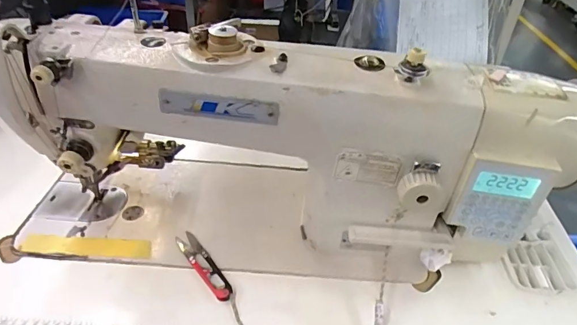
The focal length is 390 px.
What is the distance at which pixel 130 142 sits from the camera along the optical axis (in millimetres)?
432

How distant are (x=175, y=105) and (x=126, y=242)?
0.656ft

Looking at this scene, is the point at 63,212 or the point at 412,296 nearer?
the point at 412,296

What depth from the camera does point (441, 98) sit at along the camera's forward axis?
34.2 centimetres

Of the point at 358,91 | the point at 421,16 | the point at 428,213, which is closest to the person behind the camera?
the point at 358,91

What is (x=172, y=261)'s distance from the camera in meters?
0.45

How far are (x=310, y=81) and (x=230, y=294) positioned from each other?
236 mm

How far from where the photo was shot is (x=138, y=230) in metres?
0.49

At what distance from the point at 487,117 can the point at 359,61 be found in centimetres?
12.6

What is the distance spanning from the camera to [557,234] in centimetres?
49.4

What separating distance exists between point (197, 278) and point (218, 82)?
0.715 ft

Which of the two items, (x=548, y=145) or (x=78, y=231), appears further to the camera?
(x=78, y=231)

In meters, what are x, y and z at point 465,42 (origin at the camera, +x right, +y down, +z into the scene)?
(0.280, -0.190, 0.604)

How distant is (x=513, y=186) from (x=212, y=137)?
0.953ft

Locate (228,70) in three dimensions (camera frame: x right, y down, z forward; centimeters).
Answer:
(-5.1, -8.0, 34.7)

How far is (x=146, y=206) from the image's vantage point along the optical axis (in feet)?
1.70

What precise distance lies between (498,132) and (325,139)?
0.16 metres

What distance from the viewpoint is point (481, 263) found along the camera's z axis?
0.46 m

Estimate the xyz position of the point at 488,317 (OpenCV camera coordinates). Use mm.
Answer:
(215, 166, 409)

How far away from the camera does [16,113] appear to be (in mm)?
391

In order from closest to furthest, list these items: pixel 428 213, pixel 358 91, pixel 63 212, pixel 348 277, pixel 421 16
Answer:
pixel 358 91 → pixel 428 213 → pixel 348 277 → pixel 63 212 → pixel 421 16

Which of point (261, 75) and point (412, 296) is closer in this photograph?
point (261, 75)

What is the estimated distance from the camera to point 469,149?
1.167 feet
